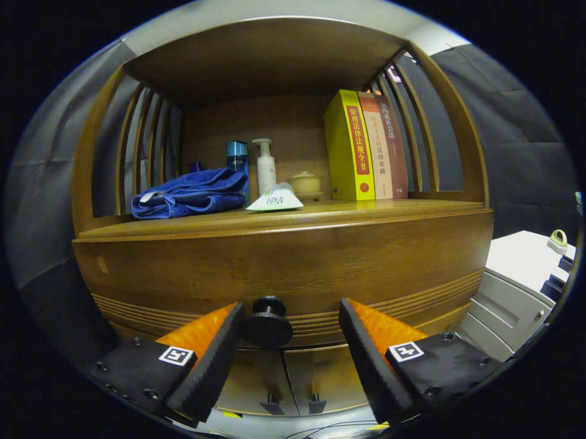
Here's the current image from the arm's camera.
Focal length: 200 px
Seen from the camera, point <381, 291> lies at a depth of 150 mm.
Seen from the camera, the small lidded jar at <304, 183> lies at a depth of 443 mm.
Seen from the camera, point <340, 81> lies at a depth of 395 mm.
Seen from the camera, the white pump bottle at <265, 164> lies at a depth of 491 mm.
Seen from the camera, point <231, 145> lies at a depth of 461 mm.
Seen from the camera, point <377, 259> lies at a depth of 146 mm.
